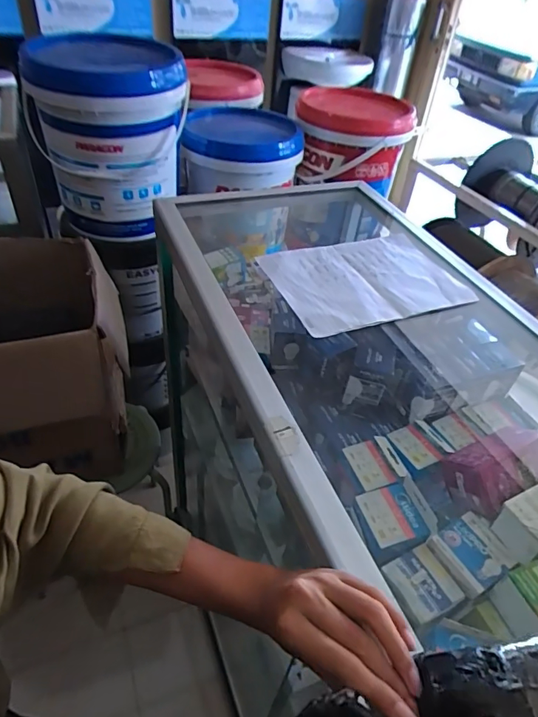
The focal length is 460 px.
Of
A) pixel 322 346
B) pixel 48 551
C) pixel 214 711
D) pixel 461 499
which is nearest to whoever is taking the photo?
pixel 48 551

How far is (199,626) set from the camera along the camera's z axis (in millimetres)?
2146

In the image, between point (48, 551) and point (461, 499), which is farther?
point (461, 499)

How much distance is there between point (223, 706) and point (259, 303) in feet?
6.541

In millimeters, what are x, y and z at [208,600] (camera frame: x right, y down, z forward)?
(-45, 180, 343)

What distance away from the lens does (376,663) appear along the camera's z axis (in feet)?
0.837

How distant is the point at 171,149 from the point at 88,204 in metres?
0.217

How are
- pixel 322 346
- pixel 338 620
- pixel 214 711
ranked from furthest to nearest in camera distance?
1. pixel 214 711
2. pixel 322 346
3. pixel 338 620

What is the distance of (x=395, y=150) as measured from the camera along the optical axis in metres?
1.283

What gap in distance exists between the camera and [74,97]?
0.835m

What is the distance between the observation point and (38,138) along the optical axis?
3.179 ft

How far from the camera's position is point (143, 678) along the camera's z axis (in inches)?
82.10

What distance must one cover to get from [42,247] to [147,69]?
42.6 cm

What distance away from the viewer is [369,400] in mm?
631

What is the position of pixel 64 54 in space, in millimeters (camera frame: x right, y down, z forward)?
(-377, -559, 854)

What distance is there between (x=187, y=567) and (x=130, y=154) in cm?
83.0

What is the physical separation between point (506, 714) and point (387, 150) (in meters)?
1.255

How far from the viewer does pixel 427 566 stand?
48.5cm

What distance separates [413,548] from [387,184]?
3.728 ft

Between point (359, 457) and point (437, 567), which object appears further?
point (359, 457)

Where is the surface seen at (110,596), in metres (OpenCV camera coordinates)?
(-0.152, 0.228, 0.440)

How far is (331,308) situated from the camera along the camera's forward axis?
584mm

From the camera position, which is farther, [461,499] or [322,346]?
[322,346]
